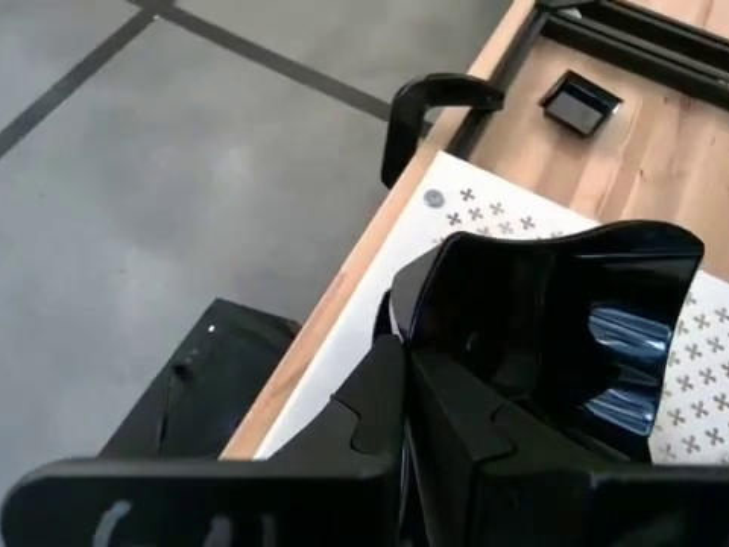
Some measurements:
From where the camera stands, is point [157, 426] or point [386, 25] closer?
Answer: point [157, 426]
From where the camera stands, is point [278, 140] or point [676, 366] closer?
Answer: point [676, 366]
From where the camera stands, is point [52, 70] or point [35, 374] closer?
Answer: point [35, 374]
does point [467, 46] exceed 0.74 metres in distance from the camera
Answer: yes
